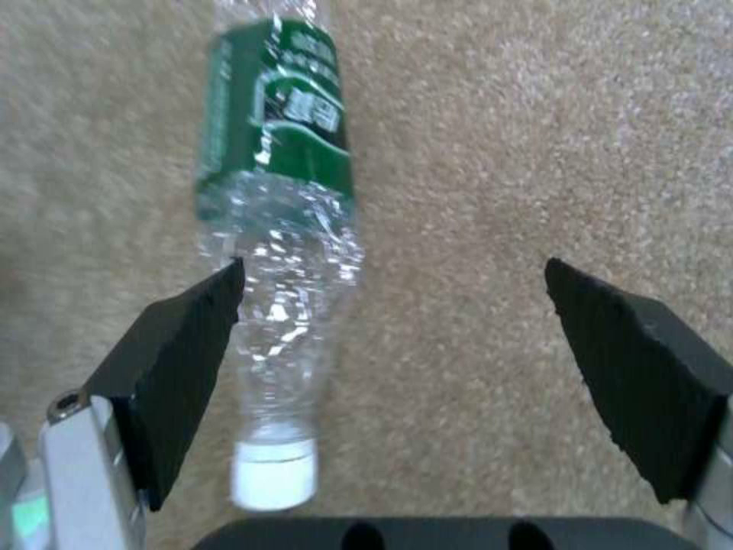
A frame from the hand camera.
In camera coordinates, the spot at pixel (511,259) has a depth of 7.0 in.
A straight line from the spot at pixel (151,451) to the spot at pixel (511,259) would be 6.2 in long.
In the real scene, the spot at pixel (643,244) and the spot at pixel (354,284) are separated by 5.3 in, point to point.
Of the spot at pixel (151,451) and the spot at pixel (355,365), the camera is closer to the spot at pixel (151,451).
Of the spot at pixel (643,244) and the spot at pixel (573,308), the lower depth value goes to the spot at pixel (573,308).
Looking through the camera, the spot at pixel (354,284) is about 7.3 in away.
